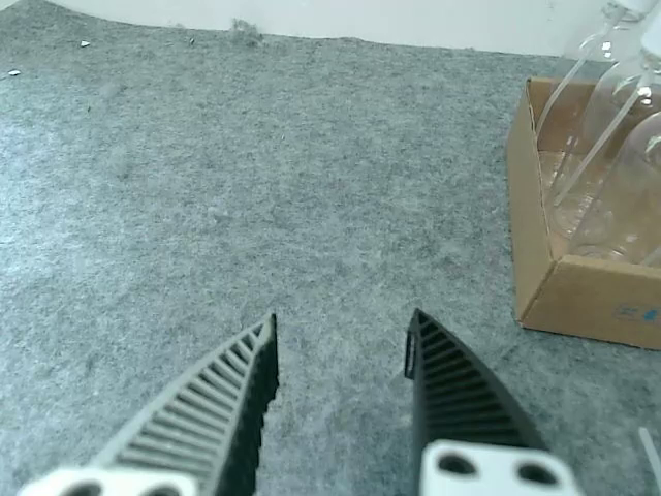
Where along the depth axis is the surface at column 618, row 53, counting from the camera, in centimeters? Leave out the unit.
24.0

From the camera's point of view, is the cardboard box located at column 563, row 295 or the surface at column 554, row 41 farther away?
surface at column 554, row 41

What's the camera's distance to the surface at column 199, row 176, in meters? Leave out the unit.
0.344

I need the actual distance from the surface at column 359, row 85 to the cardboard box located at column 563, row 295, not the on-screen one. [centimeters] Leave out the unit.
27.7

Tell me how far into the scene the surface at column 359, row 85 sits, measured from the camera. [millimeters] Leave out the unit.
420

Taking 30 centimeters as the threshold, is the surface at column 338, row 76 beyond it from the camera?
Yep.

